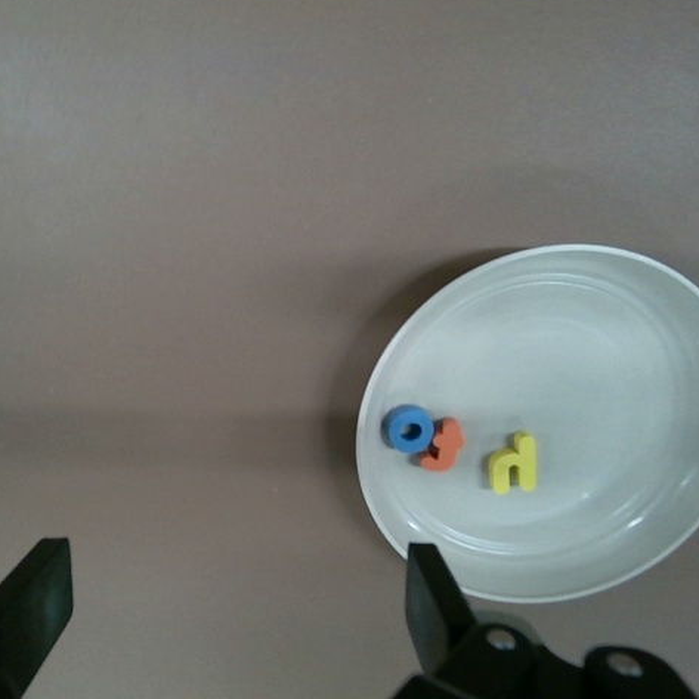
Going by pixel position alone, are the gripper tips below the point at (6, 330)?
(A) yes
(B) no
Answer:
A
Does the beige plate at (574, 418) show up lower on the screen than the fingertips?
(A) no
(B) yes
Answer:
A
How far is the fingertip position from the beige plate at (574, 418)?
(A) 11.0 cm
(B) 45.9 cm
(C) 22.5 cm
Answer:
C
